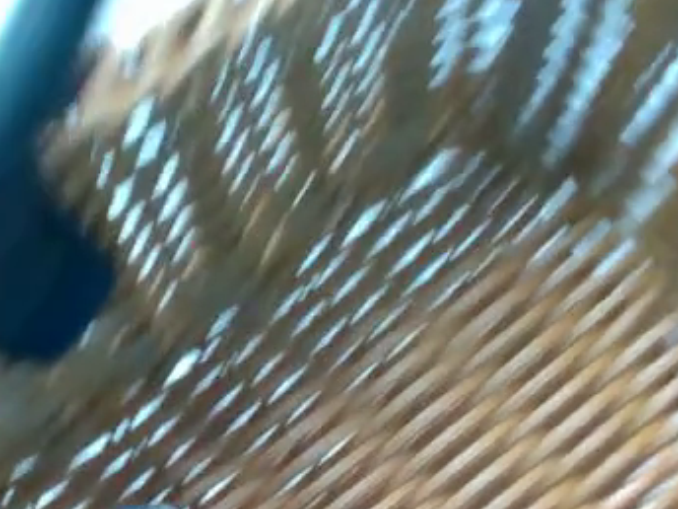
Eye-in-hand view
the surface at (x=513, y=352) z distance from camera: 0.30 metres
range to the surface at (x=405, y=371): 0.30 metres
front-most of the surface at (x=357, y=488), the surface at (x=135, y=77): The surface at (x=135, y=77)
